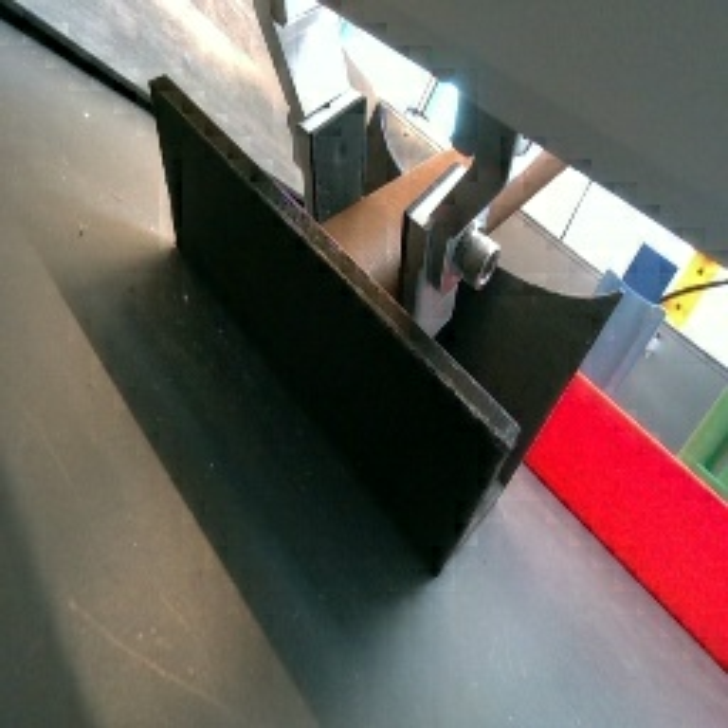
### Can you tell if point (x=652, y=300) is closer to the camera than point (x=405, y=615)?
no

### Estimate how far from the lens point (x=584, y=536) is.
About 23.0 cm from the camera.

### In this photo, does point (x=38, y=72) lie less than 10 cm from the point the shot was taken from?
no

### Point (x=75, y=416) or point (x=217, y=342), which one's closer?
Point (x=75, y=416) is nearer.

